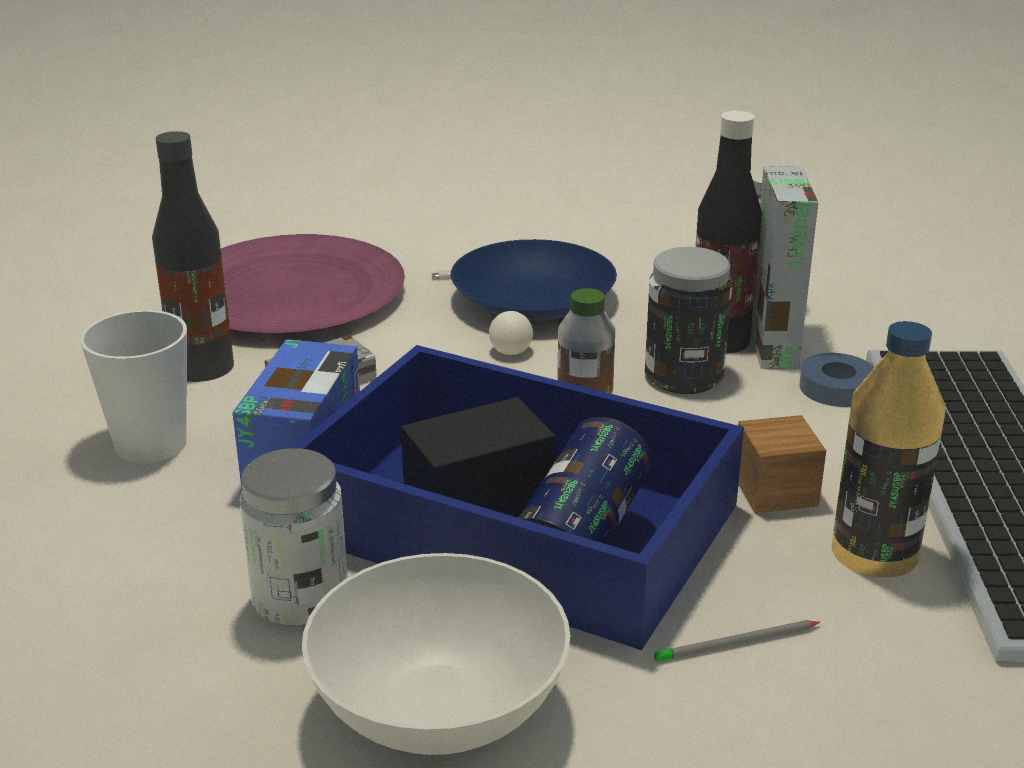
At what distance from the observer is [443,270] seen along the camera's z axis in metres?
1.498

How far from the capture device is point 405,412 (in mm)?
1199

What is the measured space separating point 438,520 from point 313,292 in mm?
518

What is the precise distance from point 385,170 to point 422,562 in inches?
35.90

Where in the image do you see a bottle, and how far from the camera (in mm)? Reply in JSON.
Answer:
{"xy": [191, 262], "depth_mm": 1243}

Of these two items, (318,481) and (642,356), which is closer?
(318,481)

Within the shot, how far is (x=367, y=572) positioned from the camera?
0.951m

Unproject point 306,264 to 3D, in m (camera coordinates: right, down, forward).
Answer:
(-0.227, -0.132, 1.520)

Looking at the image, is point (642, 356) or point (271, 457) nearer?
point (271, 457)

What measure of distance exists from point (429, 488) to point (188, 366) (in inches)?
14.21

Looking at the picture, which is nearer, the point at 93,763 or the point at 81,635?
the point at 93,763

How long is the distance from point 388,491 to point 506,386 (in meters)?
0.191

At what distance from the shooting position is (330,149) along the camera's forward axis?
72.69 inches

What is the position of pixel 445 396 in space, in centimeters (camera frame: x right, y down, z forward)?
(-5.8, 1.1, 120.7)

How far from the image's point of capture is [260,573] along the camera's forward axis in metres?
0.972

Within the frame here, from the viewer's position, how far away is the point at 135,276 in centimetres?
150.4

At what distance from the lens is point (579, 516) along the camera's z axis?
99.8 cm

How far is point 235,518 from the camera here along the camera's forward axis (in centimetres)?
111.0
